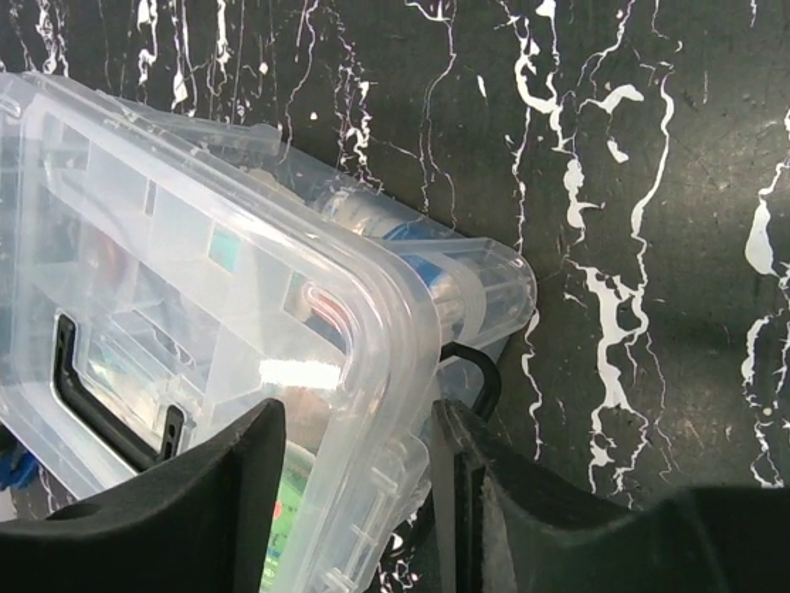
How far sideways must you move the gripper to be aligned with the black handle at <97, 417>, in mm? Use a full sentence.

For the fingers to line up with the black handle at <97, 417>, the hand should shift 126 millimeters to the left.

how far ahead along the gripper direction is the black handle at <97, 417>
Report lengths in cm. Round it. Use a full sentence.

The axial distance from the jaws to the black handle at <97, 417> is 6 centimeters.

